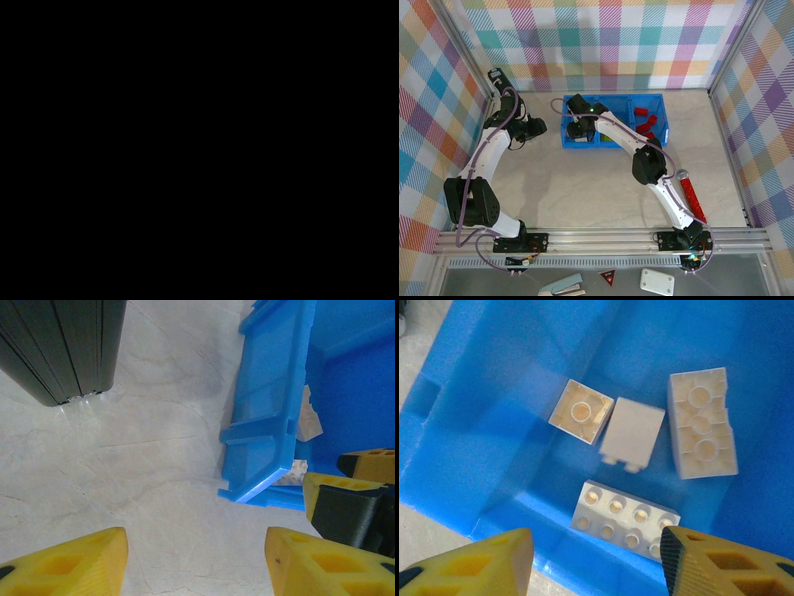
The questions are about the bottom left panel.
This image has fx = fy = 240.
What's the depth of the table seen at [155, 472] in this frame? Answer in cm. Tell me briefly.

The table seen at [155, 472] has a depth from the camera of 25.3 cm.

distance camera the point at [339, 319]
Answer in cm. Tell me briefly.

The point at [339, 319] appears at a camera distance of 27.9 cm.

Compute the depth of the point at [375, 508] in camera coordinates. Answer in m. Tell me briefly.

The camera sees the point at [375, 508] at a depth of 0.144 m.

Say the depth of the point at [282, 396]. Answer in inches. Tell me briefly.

The distance from the camera to the point at [282, 396] is 7.5 in.

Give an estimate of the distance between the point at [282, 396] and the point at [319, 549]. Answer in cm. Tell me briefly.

The 3D distance between the point at [282, 396] and the point at [319, 549] comes to 14.2 cm.

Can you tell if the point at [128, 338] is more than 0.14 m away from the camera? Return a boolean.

true

